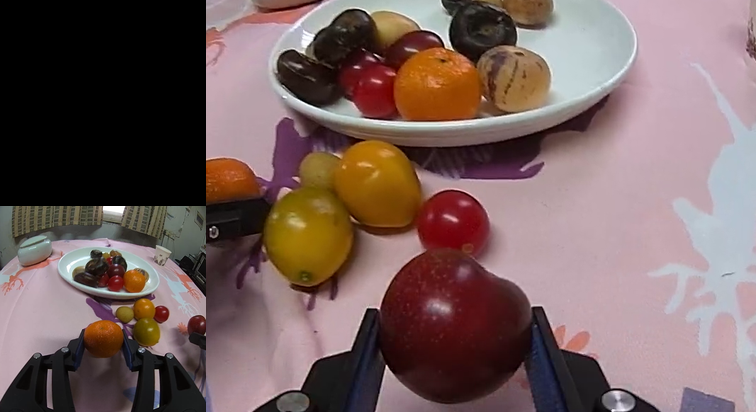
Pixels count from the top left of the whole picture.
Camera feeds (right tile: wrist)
Before I pick it up, is the dark red plum seen at (x=454, y=336) wider than 2 centimeters? Return a boolean.
Answer:
True
What's the depth of the dark red plum seen at (x=454, y=336) in this frame? Report lengths in centimeters. No need to be exact.
Answer:
10 centimeters
